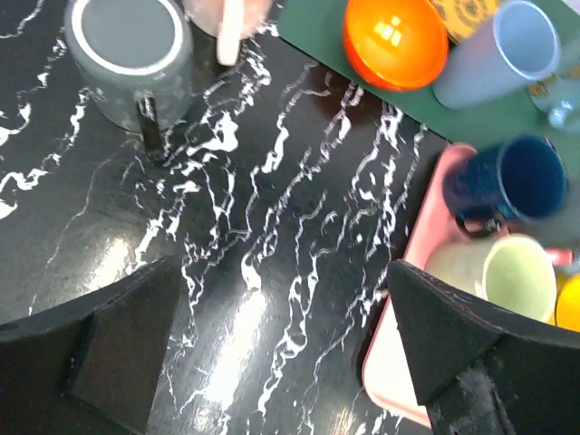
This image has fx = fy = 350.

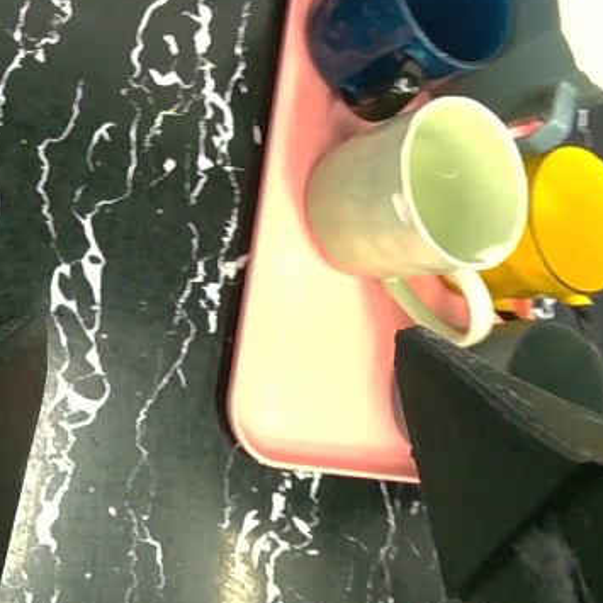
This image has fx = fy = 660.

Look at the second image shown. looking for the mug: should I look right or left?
right

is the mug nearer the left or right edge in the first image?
right

